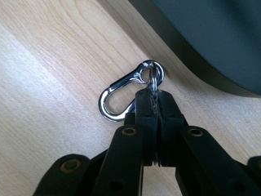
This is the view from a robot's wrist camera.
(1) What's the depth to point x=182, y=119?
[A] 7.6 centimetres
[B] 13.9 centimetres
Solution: A
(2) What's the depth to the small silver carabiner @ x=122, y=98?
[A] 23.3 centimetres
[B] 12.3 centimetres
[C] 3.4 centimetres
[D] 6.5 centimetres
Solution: B
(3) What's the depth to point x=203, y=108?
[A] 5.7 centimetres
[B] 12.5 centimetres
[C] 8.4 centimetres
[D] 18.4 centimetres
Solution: B
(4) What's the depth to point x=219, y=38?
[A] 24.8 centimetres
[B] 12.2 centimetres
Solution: B
